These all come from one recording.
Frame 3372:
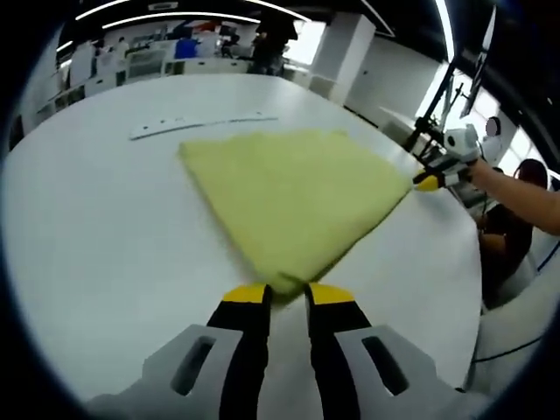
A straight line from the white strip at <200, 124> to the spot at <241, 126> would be 3 in long.
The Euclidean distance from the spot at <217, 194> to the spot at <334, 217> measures 5 in.
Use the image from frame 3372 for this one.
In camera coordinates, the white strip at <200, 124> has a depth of 10 in.
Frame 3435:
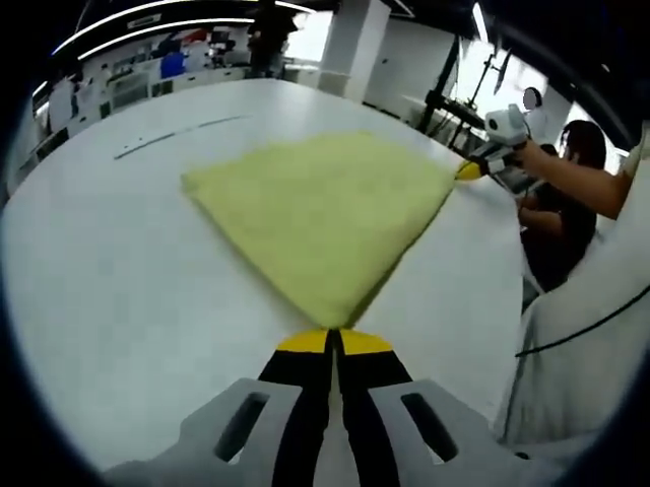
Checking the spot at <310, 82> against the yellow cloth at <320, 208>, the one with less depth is the yellow cloth at <320, 208>.
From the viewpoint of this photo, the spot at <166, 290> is 4 in away.
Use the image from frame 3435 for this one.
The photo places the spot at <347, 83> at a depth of 128 in.
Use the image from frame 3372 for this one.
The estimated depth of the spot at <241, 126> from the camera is 11 in.
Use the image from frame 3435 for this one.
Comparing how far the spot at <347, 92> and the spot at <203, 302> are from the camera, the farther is the spot at <347, 92>.
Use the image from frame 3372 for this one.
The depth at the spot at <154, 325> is 3 in.
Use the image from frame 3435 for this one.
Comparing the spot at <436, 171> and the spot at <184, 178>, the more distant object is the spot at <436, 171>.
